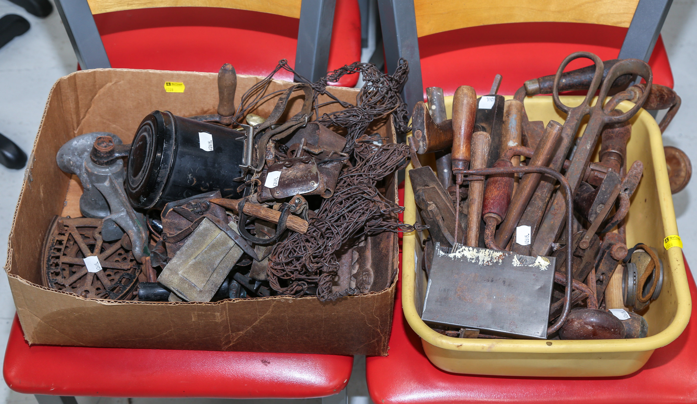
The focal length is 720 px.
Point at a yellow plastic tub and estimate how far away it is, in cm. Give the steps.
Position in the image: (571, 353)
Edge pixels: (445, 370), (671, 205)
Apparent span = √((671 − 445)² + (370 − 205)²) = 280 px
Real span ≈ 32.3 cm
Distance from the camera = focal length × real span / apparent span = 720 × 32.3 / 280 = 83.1 cm
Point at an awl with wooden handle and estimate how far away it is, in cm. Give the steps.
Position in the image: (462, 139)
Edge pixels: (455, 239), (466, 85)
Apparent span = √((466 − 455)² + (239 − 85)²) = 154 px
Real span ≈ 19.3 cm
Distance from the camera = focal length × real span / apparent span = 720 × 19.3 / 154 = 90.2 cm
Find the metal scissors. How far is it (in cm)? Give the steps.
Position in the image: (589, 140)
Edge pixels: (534, 254), (628, 59)
Apparent span = √((628 − 534)² + (254 − 59)²) = 216 px
Real span ≈ 27.7 cm
Distance from the camera = focal length × real span / apparent span = 720 × 27.7 / 216 = 92.3 cm
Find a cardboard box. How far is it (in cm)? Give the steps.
Position in the image: (169, 320)
Edge pixels: (30, 158), (384, 353)
Apparent span = √((384 − 30)² + (353 − 158)²) = 404 px
Real span ≈ 48.4 cm
Distance from the camera = focal length × real span / apparent span = 720 × 48.4 / 404 = 86.3 cm
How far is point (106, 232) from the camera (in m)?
0.96
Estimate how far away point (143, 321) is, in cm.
83.0
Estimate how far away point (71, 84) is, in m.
0.98
